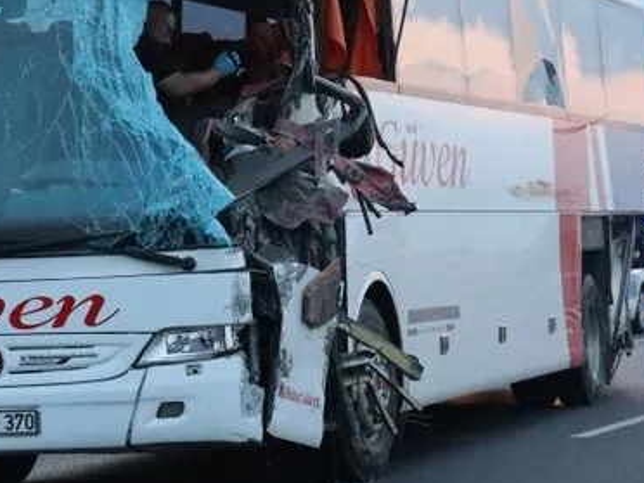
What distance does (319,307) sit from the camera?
10.8m

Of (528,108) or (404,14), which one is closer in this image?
(404,14)

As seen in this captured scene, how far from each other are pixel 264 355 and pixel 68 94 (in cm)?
163

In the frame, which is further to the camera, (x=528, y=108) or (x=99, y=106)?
(x=528, y=108)

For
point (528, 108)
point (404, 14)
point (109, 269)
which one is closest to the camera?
point (109, 269)

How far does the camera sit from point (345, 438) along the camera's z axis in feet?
37.7

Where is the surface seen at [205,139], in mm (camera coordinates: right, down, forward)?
(-586, -513, 10254)

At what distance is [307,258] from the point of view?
35.7ft

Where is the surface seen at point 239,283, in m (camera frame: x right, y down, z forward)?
(-0.40, 0.20, 9.85)

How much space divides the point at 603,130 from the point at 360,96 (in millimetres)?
7071

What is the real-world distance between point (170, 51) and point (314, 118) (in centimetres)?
88

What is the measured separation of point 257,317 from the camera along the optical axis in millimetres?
10223

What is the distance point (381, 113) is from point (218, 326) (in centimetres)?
266

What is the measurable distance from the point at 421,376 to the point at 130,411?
132 inches

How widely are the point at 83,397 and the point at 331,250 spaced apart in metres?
1.97

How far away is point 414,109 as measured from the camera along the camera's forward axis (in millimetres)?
12760

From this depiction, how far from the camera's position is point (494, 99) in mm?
14697

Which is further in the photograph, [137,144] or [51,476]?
[51,476]

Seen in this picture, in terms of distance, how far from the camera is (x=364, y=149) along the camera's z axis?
1133 centimetres

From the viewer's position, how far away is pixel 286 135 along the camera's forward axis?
10.7m

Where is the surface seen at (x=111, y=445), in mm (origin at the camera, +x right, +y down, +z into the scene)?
(-1002, 973, 9745)

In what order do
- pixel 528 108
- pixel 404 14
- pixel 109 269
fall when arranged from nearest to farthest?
pixel 109 269 < pixel 404 14 < pixel 528 108

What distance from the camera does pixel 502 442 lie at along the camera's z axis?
48.4ft
